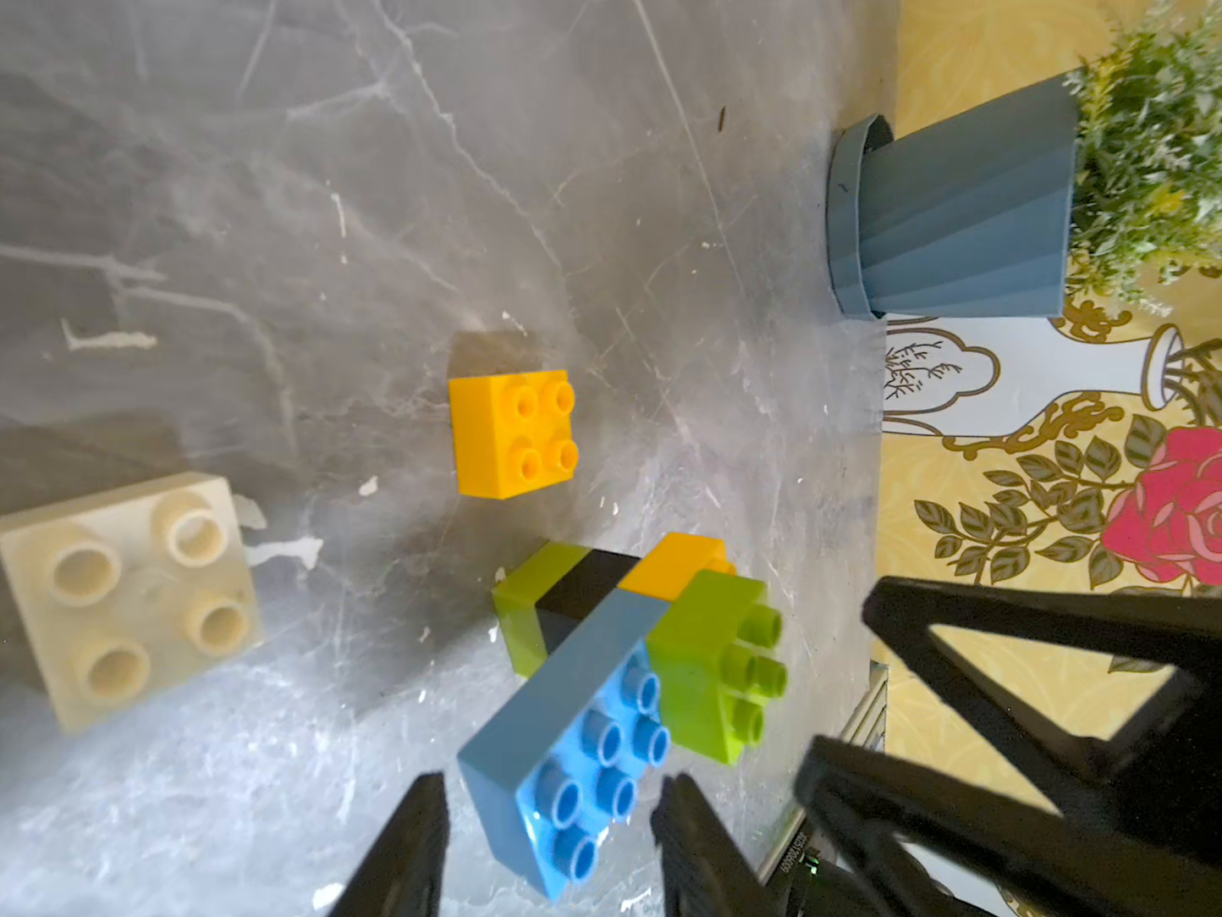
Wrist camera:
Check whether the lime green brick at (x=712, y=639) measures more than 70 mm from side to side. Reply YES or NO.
NO
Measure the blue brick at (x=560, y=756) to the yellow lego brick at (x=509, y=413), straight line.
79 mm
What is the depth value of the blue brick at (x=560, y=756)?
120 mm
